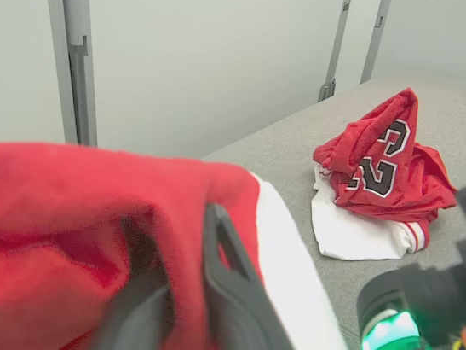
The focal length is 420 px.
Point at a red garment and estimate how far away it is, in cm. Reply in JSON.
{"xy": [388, 179], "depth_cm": 46.9}
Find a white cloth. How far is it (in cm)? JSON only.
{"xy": [357, 236], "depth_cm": 47.7}
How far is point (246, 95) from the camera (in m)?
1.172
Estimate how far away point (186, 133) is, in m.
1.031
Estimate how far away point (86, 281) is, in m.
0.079
